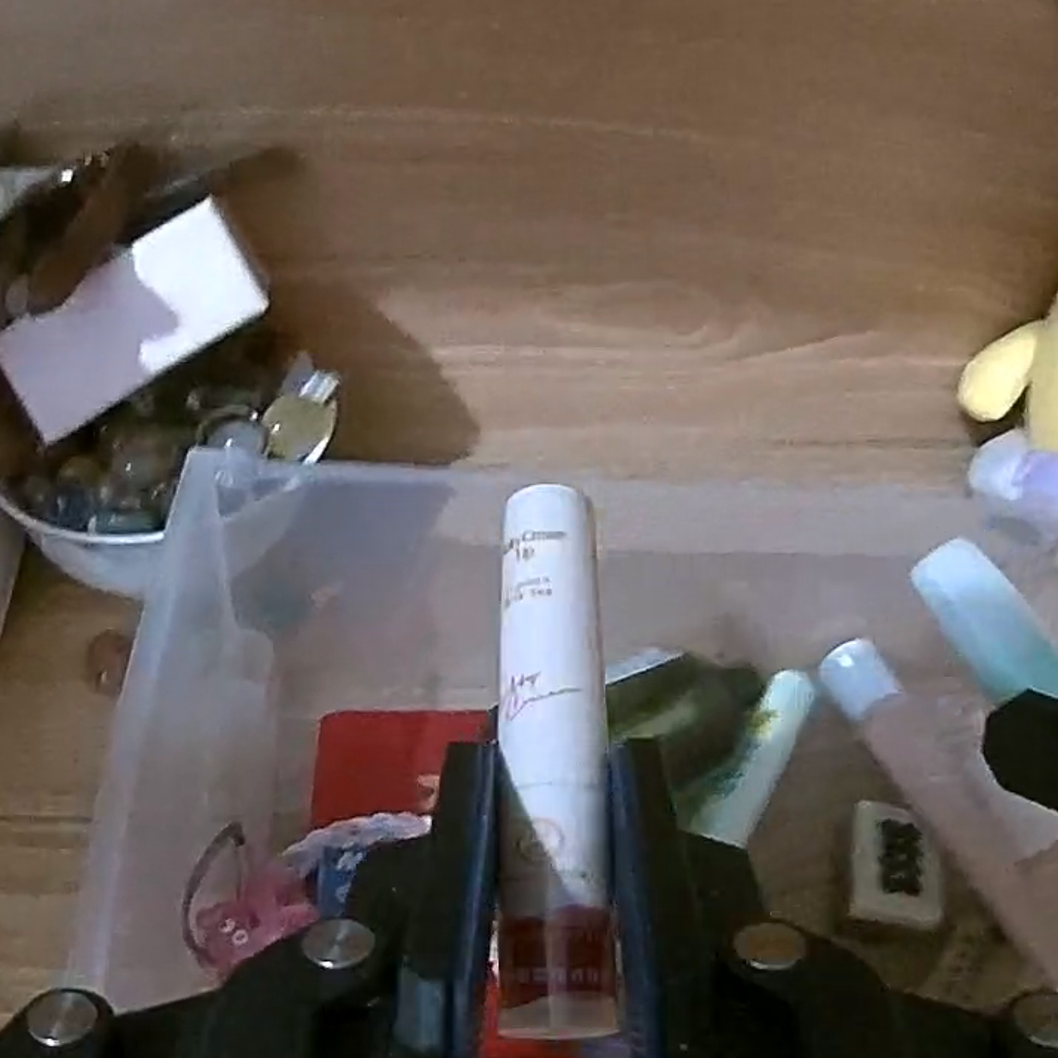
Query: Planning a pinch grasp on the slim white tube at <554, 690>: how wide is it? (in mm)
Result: About 13 millimeters
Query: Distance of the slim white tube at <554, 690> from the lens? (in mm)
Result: About 123 millimeters
